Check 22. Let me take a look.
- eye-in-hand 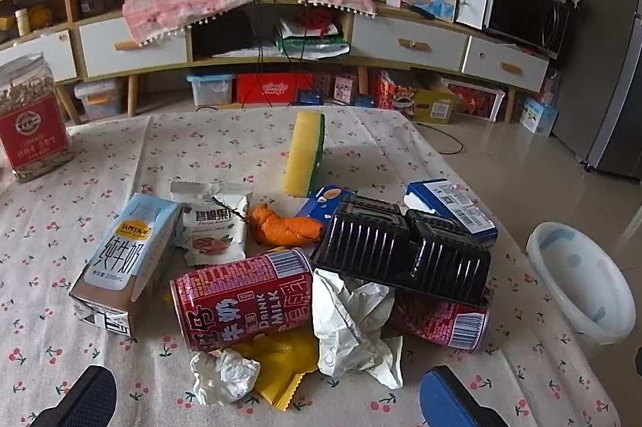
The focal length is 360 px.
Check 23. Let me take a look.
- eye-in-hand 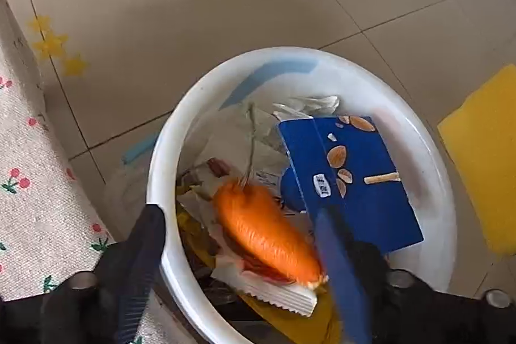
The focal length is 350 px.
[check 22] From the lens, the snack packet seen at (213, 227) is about 0.31 m away.
